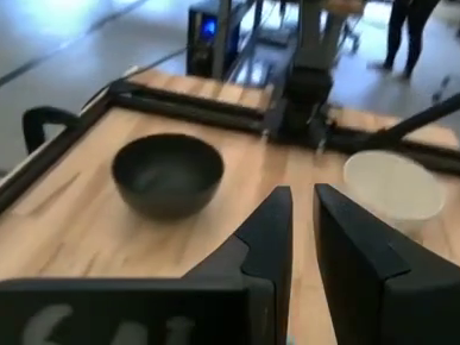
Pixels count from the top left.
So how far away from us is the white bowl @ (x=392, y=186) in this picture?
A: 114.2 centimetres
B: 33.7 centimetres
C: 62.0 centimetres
C

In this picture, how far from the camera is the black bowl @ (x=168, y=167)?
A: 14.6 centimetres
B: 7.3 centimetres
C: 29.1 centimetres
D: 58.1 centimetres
D

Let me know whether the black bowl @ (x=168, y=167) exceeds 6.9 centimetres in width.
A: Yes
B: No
A

